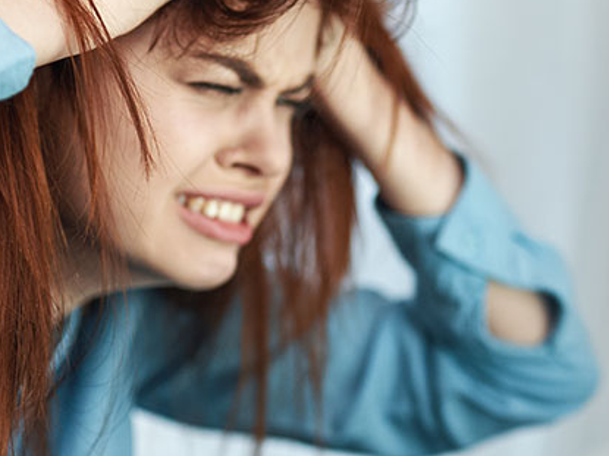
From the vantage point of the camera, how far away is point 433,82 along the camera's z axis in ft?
5.81

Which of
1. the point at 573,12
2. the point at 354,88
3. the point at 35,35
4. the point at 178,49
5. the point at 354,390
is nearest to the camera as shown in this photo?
the point at 35,35

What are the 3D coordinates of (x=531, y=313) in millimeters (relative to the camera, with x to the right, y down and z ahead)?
(191, 72, 1143)

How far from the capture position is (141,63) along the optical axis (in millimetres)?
839

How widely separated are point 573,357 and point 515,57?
685mm

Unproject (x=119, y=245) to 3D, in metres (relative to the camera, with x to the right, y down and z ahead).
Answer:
(-0.11, 0.01, 0.88)

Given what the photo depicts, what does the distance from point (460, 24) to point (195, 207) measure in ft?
3.10

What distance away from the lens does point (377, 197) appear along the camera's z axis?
1.09 m

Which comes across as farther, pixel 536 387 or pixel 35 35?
pixel 536 387

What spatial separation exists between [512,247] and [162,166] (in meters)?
0.37

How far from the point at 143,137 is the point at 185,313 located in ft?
1.21

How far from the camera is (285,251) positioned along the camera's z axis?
1.11 m

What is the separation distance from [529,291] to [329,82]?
279 millimetres

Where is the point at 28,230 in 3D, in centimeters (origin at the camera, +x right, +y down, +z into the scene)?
(-15, 0, 78)

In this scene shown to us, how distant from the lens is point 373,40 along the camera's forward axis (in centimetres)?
100

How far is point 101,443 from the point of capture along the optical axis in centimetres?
98

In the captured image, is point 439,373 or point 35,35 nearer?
point 35,35

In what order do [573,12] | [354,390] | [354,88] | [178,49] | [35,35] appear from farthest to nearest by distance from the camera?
[573,12] > [354,390] > [354,88] > [178,49] > [35,35]

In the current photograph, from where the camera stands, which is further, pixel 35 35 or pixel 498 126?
pixel 498 126

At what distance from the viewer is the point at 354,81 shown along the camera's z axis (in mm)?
988

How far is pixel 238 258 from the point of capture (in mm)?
1076

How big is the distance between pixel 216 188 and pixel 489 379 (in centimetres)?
36

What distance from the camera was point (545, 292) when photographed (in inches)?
44.5
